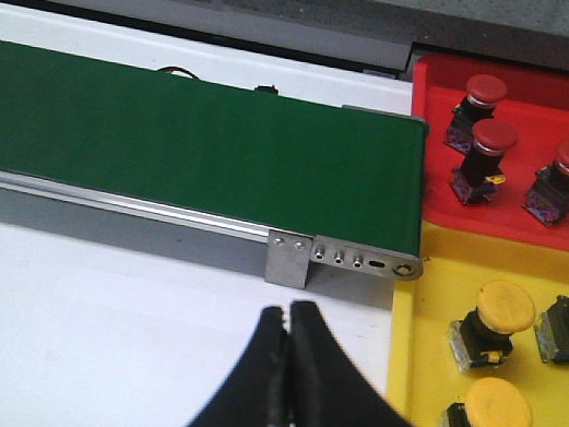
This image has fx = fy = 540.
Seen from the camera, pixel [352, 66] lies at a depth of 0.639 meters.
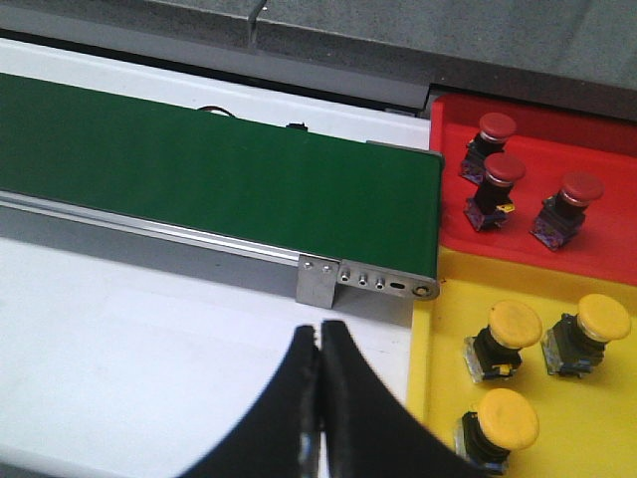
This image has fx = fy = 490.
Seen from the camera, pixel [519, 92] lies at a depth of 0.570 meters.
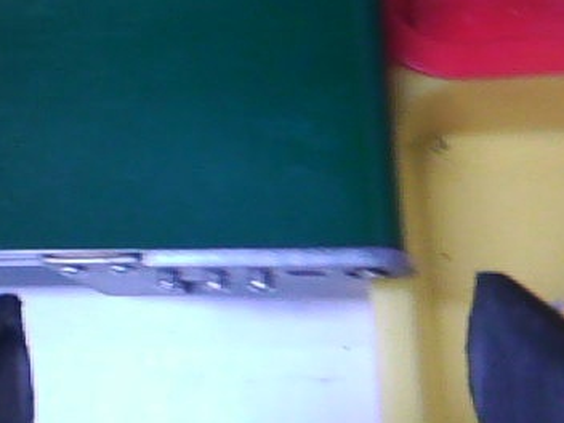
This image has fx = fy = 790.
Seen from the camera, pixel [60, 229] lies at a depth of 0.242 meters.
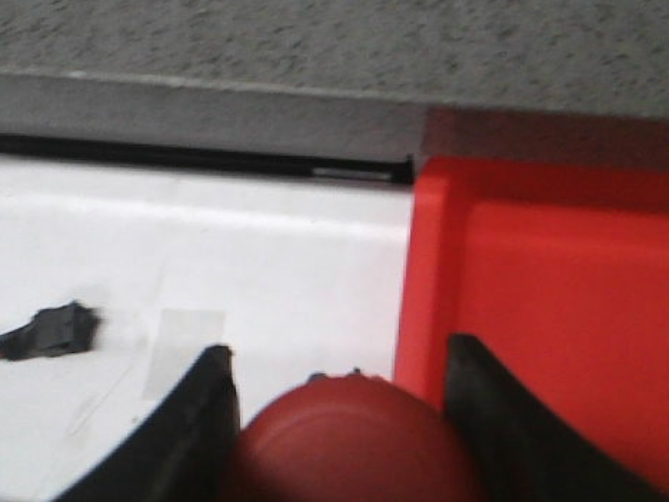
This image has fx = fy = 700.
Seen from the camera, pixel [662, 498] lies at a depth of 0.072 meters.
